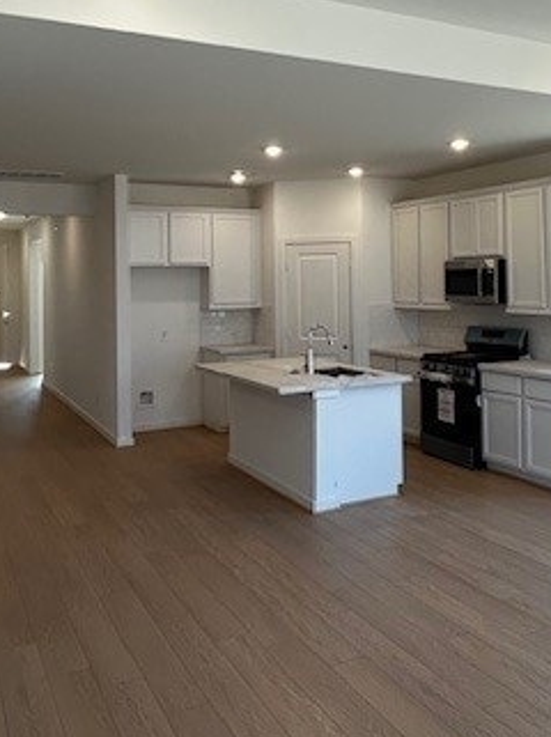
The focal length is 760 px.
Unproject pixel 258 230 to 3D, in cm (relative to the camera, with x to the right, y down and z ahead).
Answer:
(-18, -152, 810)

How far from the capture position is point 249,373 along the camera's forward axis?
5.69 m

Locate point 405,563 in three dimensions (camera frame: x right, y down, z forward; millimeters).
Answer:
(719, 1044, 4281)

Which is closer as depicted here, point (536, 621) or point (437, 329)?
point (536, 621)

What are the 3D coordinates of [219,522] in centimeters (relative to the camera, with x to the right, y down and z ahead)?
(-35, 97, 509)

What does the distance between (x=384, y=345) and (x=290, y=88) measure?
417 centimetres

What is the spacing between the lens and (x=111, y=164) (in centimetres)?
647

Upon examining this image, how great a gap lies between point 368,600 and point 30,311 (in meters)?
10.4

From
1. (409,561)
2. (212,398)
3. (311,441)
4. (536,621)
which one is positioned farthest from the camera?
(212,398)

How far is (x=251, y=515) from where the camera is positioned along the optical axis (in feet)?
17.1

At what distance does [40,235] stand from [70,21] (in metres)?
9.72

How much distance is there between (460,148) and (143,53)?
10.7 feet

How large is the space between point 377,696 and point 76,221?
7030mm

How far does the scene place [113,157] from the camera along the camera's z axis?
20.0 feet

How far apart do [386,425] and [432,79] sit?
2.63 metres

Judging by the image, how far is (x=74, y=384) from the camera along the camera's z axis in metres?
9.47

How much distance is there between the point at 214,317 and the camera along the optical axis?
27.5ft

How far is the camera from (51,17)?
2.79 m

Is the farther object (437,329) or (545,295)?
(437,329)

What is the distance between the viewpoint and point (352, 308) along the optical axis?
7.55 meters

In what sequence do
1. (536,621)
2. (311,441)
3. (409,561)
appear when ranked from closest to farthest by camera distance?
1. (536,621)
2. (409,561)
3. (311,441)

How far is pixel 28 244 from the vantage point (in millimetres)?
13043

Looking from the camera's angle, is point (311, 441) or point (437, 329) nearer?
point (311, 441)
